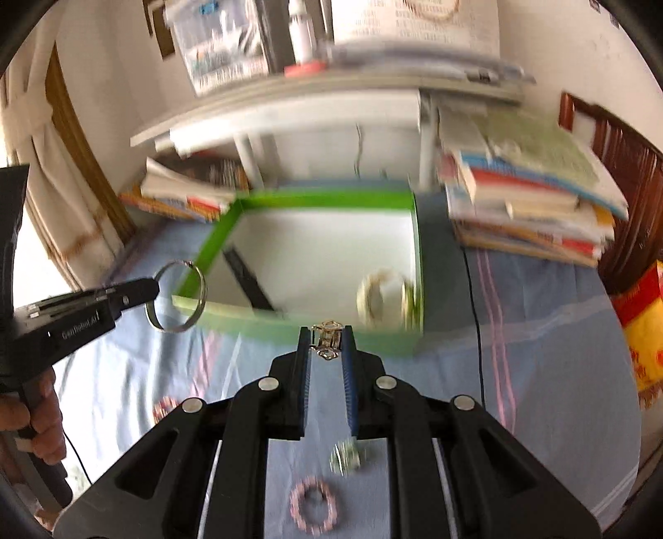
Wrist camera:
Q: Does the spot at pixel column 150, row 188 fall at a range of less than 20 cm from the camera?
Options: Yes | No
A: No
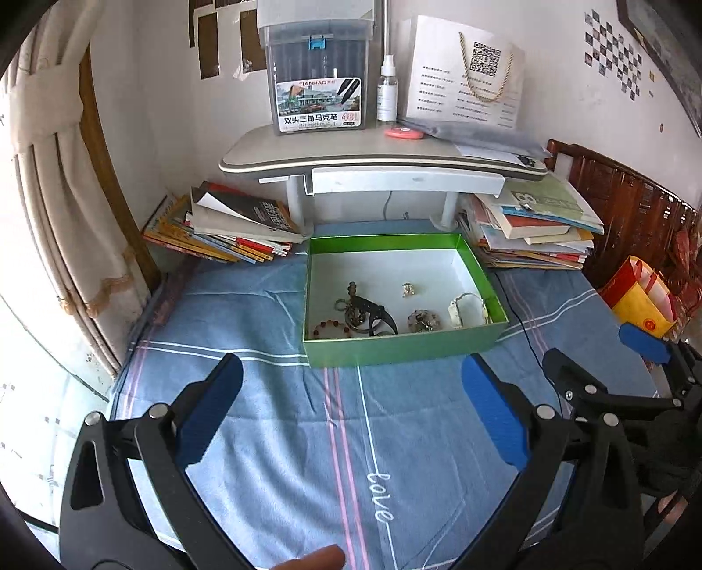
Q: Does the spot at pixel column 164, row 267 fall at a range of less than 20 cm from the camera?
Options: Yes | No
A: No
